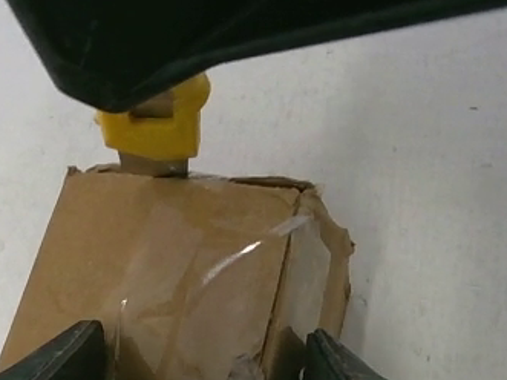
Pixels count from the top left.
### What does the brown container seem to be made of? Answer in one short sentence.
It seems to be made of cardboard.

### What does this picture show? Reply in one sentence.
A worn brown cardboard box with clear tape on it sits against a pale surface, with a yellow item at its top edge, a dark shape overhead and dark gripper tips at the bottom.

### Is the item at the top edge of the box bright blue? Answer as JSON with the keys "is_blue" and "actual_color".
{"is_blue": false, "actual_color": "yellow"}

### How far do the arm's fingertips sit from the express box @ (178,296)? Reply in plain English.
Approximately 1.9 cm.

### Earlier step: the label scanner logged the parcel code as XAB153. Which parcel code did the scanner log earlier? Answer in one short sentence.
The scanner logged the parcel code XAB153.

